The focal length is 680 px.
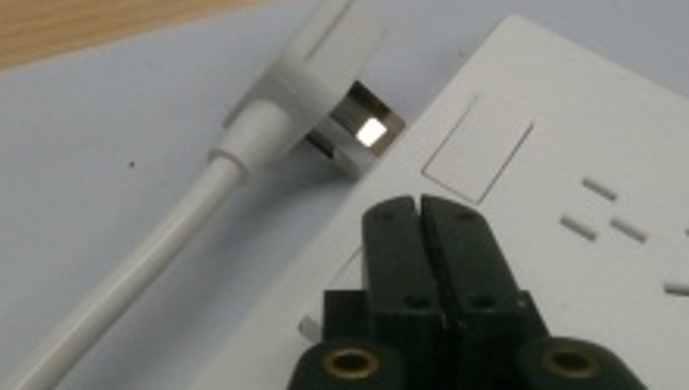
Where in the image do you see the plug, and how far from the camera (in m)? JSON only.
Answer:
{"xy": [316, 101], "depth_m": 0.144}

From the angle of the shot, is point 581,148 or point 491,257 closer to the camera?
point 491,257

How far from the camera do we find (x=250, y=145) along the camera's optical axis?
0.141 metres

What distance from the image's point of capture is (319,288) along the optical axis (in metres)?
0.113

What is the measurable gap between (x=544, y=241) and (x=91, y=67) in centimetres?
12.6

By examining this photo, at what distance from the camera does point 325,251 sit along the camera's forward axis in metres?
0.115

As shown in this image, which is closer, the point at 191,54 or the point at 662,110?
the point at 662,110

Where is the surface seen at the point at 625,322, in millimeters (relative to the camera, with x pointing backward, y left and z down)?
(-126, -53, 24)

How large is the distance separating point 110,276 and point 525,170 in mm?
87

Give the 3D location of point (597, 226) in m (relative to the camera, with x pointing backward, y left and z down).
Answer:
(-0.139, -0.052, 0.007)

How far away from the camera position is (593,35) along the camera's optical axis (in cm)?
21.7

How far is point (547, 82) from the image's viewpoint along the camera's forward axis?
0.163 m

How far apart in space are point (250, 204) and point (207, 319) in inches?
1.25

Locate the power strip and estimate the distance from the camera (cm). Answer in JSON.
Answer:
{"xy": [637, 229], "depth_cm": 14.0}

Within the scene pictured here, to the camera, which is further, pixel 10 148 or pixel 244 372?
pixel 10 148

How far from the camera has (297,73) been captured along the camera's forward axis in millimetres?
143

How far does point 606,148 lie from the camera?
0.152 metres

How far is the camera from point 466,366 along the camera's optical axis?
0.077 m

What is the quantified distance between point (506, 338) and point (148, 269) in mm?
70
